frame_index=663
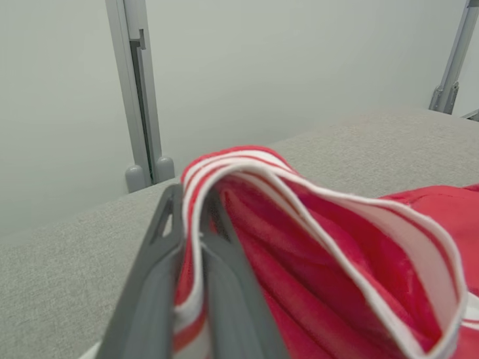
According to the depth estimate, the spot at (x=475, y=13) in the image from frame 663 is 102.7 cm from the camera.
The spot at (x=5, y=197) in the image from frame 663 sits 53.6 cm from the camera.
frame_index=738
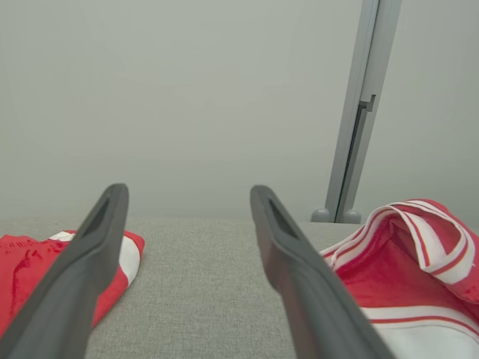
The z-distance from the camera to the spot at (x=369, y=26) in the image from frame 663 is 84.8 cm.
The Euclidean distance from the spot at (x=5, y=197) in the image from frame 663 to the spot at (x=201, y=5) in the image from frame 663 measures 50.4 cm.
